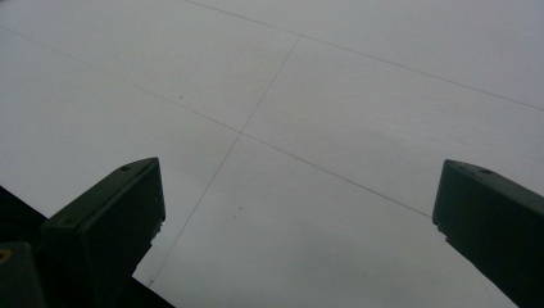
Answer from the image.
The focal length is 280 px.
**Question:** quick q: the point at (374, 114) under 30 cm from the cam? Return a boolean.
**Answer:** True

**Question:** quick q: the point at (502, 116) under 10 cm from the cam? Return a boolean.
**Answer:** False

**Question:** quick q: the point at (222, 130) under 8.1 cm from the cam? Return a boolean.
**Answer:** False

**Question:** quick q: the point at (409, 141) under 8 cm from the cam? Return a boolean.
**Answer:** False

